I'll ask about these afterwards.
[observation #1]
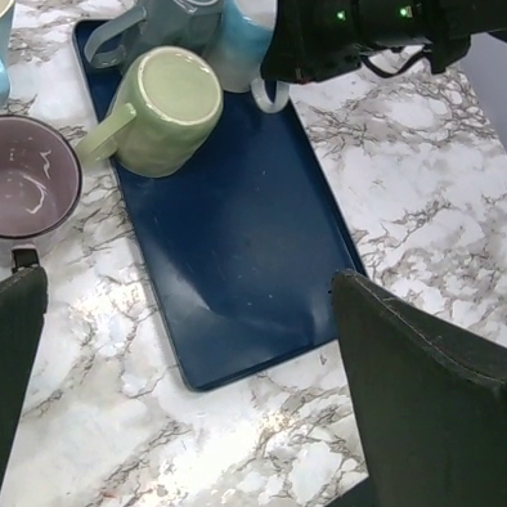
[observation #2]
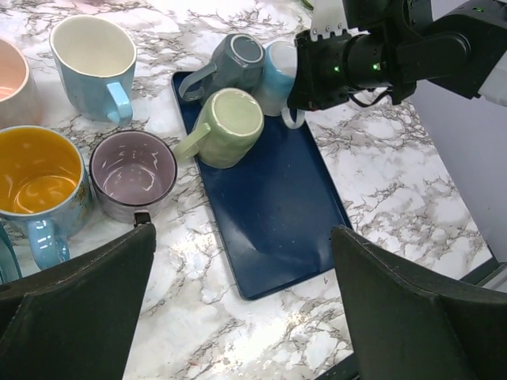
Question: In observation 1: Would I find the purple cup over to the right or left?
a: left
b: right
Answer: a

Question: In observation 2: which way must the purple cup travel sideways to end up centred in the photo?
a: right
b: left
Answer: a

